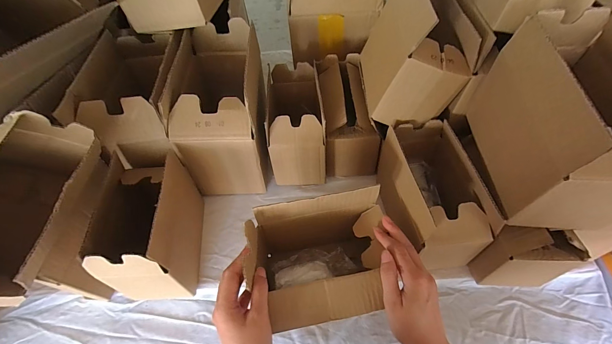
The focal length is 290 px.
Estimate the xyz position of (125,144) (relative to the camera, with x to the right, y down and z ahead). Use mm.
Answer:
(-285, -44, 456)

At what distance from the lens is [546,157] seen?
0.867 feet

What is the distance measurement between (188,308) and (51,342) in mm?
208

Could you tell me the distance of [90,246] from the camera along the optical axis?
1.181 feet

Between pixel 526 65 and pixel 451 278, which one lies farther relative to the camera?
pixel 451 278

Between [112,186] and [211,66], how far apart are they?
1.020 feet

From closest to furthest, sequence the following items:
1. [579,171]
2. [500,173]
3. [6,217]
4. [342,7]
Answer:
1. [579,171]
2. [500,173]
3. [6,217]
4. [342,7]

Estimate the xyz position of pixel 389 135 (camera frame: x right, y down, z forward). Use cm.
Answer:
(12.7, -5.6, 43.8)

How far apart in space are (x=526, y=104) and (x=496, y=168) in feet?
0.30

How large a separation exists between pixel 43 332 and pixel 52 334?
0.01m

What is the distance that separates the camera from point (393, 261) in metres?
0.35

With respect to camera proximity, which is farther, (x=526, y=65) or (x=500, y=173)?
(x=500, y=173)

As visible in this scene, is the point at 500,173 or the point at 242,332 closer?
the point at 242,332

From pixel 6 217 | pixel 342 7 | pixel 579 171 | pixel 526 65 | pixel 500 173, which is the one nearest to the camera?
pixel 579 171

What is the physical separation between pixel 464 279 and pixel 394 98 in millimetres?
301

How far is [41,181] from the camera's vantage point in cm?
43.3

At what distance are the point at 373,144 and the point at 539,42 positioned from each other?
0.26m

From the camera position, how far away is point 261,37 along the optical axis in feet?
7.69

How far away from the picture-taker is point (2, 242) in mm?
381

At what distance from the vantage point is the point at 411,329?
318 mm

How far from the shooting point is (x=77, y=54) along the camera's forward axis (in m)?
0.46

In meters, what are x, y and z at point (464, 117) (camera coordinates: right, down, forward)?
(0.234, -0.080, 0.426)

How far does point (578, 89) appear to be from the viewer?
23.7 cm
